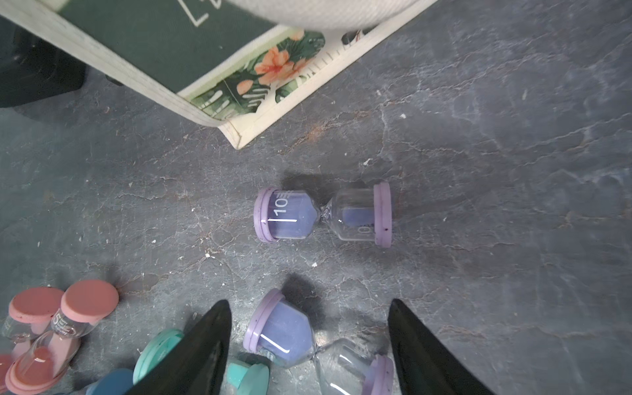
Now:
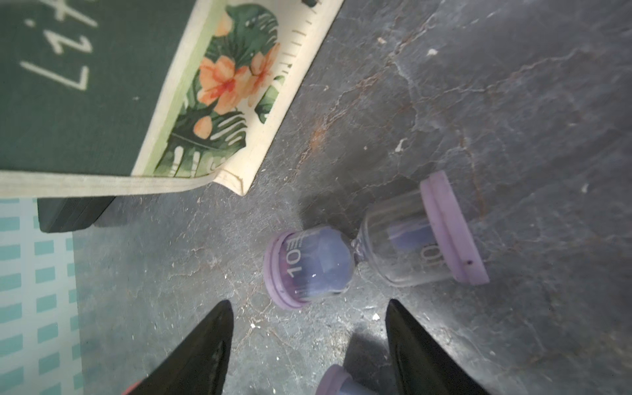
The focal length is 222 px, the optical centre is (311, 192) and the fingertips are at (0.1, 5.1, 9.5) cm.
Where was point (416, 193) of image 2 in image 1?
[370, 190]
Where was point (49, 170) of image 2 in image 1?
[132, 62]
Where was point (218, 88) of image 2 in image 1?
[270, 67]
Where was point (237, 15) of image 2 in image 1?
[308, 33]
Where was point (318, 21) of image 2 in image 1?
[344, 55]
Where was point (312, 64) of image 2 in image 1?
[329, 81]
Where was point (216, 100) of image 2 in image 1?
[263, 73]
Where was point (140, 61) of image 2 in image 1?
[240, 29]
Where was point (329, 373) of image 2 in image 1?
[269, 295]
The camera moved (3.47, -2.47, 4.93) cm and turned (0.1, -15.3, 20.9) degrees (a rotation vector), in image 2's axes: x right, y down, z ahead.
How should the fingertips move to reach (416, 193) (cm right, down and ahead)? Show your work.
Match in image 1: (370, 190)
Lens distortion: small
Corrected for the turn = (370, 190) rotated by (-0.1, 15.3, -20.9) degrees = (433, 155)
Parallax in y = 155 - 193 = -38 px
Pixels from centre = 155 - 192 = -37 px
Depth = (focal length × move down - pixels from centre × move ahead) / parallax = (222 × (-2.47) - (-37) × 4.93) / (-38) = (-548.34 - (-182.41)) / (-38) = -365.93 / (-38) = 9.6 cm
Right of the camera = (x - centre x) × depth / focal length = (416 - 311) × 9.6 / 222 = 4.5 cm
Down from the camera = (y - centre y) × depth / focal length = (193 - 192) × 9.6 / 222 = 0.0 cm
From the fingertips = (right, down, depth) - fingertips = (4.5, 0.0, 9.6) - (0.1, 5.1, 9.5) = (4.4, -5.1, 0.1) cm
Between the fingers? no
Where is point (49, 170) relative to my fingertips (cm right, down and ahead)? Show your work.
Match in image 1: (132, 62)
Lens distortion: small
Corrected for the turn = (132, 62) rotated by (-0.1, 15.3, -20.9) degrees = (187, 135)
Parallax in x = 187 - 49 = 138 px
Pixels from centre = 187 - 311 = -124 px
Depth = (focal length × move right - pixels from centre × move ahead) / parallax = (222 × 3.47 - (-124) × 4.93) / 138 = (770.34 - (-611.32)) / 138 = 1381.66 / 138 = 10.0 cm
Right of the camera = (x - centre x) × depth / focal length = (49 - 311) × 10.0 / 222 = -11.8 cm
Down from the camera = (y - centre y) × depth / focal length = (170 - 192) × 10.0 / 222 = -1.0 cm
From the fingertips = (right, down, depth) - fingertips = (-11.8, -1.0, 10.0) - (0.1, 5.1, 9.5) = (-11.9, -6.1, 0.5) cm
Between the fingers? no
